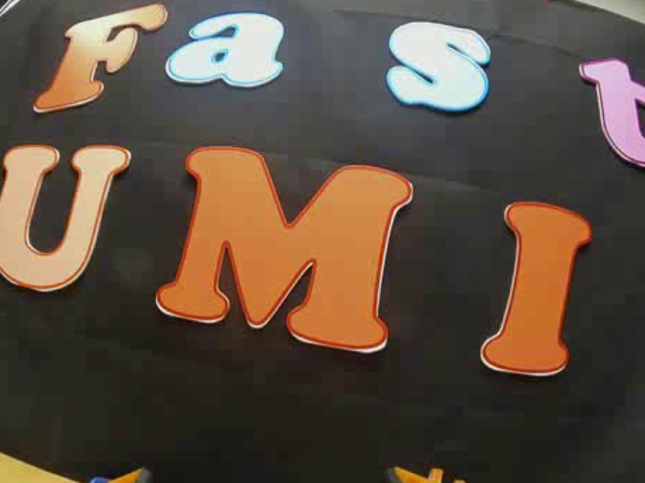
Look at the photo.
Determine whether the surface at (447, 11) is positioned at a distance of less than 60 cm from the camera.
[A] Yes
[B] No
B
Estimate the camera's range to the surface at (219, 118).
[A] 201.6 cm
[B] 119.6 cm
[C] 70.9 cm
C
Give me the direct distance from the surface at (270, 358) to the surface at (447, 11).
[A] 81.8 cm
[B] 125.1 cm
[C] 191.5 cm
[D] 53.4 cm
A
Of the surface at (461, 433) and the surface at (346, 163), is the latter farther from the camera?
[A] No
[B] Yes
B
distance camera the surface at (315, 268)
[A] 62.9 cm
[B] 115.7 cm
A
